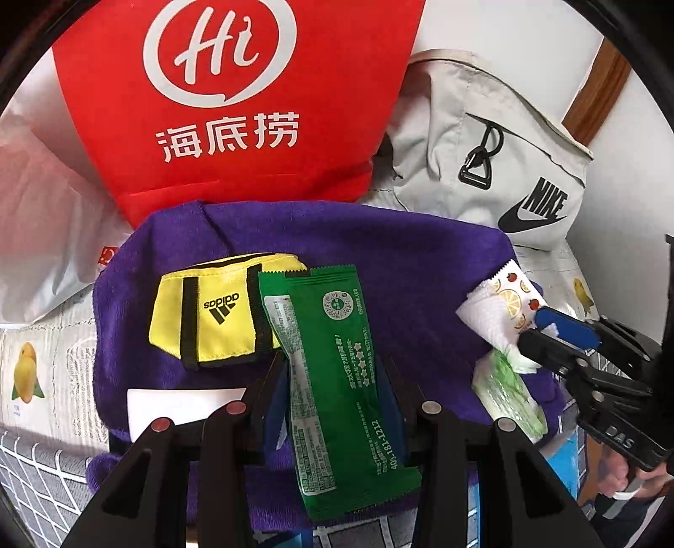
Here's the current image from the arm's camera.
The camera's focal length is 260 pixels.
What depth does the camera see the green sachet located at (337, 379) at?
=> I'd estimate 112 millimeters.
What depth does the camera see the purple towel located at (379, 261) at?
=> I'd estimate 209 millimeters.
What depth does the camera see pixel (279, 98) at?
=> I'd estimate 120 millimeters.
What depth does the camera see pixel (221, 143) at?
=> I'd estimate 139 millimeters.
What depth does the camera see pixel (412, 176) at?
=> I'd estimate 222 millimeters.
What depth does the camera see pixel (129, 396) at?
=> I'd estimate 93 millimeters.
